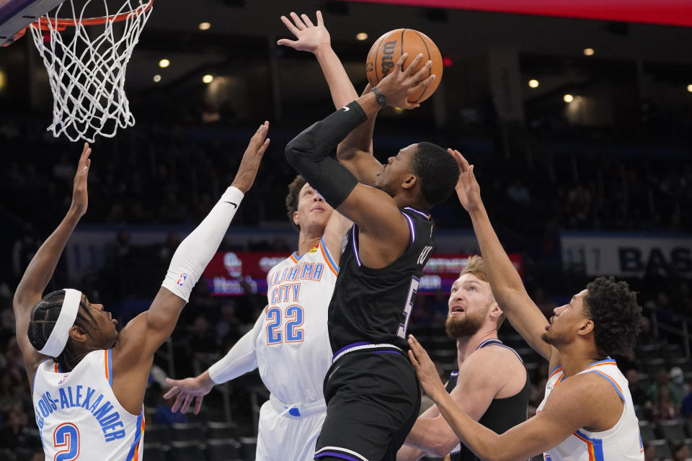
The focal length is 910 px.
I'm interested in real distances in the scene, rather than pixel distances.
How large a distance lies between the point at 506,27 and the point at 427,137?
3.49 metres

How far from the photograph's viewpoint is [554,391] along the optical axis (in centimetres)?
374

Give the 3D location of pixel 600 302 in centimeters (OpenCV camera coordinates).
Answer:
(108, 30, 383)

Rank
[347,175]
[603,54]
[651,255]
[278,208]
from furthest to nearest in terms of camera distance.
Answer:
1. [603,54]
2. [651,255]
3. [278,208]
4. [347,175]

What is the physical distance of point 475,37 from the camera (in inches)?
921

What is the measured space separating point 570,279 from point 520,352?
3.27 m

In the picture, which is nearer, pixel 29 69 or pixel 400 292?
pixel 400 292

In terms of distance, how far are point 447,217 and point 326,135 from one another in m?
17.0

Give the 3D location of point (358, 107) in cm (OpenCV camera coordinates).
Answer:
(5, -50, 372)

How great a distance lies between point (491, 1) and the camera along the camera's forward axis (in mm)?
7957

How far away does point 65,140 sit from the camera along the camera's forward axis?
55.5 feet

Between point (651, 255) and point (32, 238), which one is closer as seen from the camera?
point (32, 238)

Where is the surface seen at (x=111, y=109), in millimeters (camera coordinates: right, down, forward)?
(-3780, -1945, 14617)

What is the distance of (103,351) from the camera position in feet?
12.4

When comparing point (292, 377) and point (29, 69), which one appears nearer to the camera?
point (292, 377)

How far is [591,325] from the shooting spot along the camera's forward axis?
384cm

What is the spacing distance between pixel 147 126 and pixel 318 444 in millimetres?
15759

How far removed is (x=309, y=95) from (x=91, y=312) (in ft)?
71.9

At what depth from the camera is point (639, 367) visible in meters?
15.5

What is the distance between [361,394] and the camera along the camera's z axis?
361 centimetres

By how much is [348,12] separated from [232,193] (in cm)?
1747

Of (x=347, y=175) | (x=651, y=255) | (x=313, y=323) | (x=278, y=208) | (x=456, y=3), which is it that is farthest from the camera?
(x=651, y=255)

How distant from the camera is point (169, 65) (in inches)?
898
